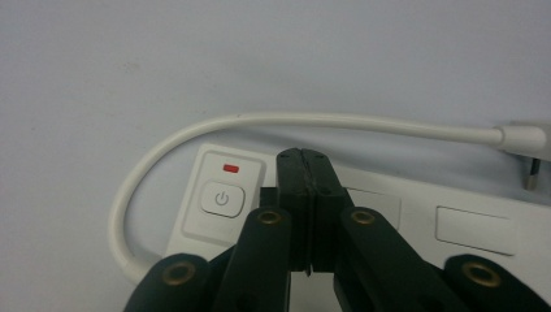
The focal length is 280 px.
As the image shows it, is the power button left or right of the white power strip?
left
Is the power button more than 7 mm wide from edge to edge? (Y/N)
Y
